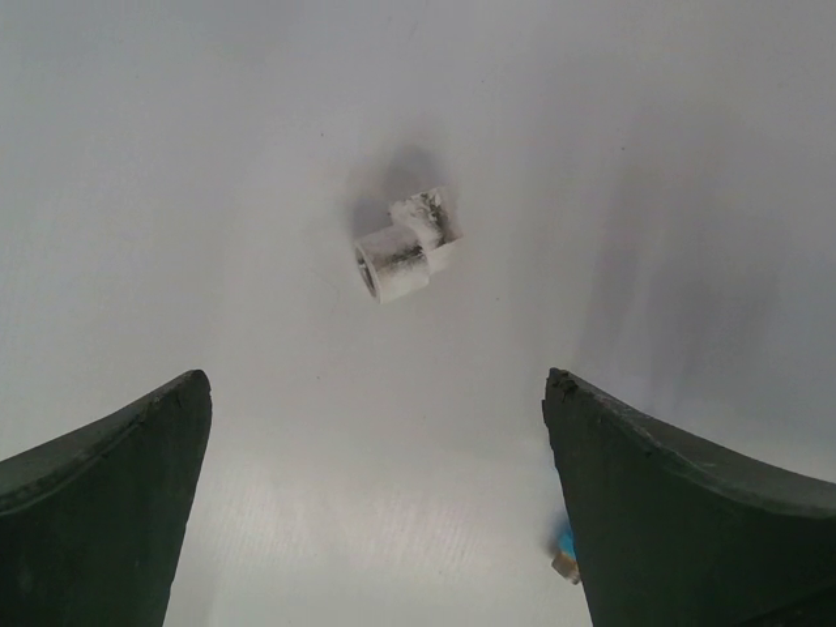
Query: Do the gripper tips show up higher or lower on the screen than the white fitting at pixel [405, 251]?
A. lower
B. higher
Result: A. lower
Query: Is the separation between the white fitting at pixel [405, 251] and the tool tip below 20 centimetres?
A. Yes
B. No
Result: A. Yes
